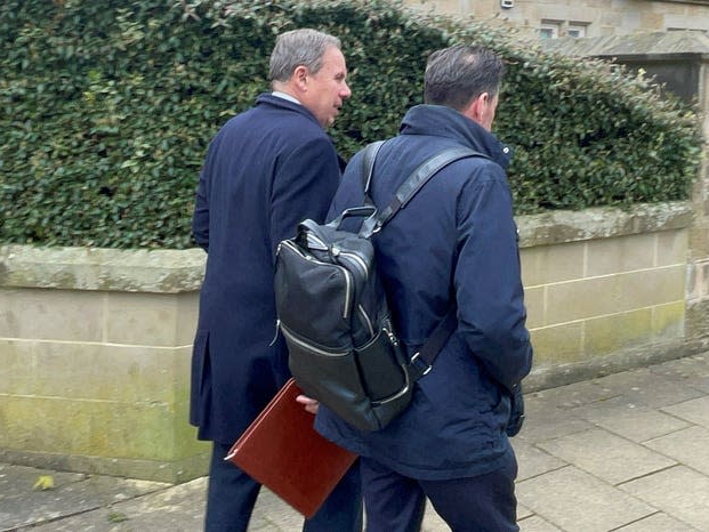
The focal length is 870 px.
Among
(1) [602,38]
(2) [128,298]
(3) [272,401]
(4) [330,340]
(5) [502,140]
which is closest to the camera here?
(4) [330,340]

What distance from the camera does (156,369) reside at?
387 cm

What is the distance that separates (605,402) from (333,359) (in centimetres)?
321

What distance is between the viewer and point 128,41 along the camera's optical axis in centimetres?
380

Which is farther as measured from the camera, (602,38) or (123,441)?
(602,38)

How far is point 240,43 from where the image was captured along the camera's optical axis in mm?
3950

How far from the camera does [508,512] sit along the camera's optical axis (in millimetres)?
2361

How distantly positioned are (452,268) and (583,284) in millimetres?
3211

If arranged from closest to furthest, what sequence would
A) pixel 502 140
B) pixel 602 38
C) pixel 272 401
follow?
pixel 272 401
pixel 502 140
pixel 602 38

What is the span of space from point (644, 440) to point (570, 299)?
1.02 m

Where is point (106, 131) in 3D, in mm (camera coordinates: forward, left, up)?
(3864, 1095, 593)

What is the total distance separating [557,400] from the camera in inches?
197

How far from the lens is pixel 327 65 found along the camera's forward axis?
277cm

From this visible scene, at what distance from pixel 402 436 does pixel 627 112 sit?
140 inches

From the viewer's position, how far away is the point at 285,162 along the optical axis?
103 inches

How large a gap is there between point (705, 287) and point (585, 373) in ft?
3.75

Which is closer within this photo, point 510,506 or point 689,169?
point 510,506

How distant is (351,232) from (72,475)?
234 cm

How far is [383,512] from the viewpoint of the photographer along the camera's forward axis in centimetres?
249

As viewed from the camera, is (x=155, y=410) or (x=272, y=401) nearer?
(x=272, y=401)

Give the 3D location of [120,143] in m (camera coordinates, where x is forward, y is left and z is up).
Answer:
(3.89, 1.04, 0.55)

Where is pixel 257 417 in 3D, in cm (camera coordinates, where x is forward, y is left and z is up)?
(275, 31, -48)

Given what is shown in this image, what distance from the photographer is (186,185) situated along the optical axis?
3926mm
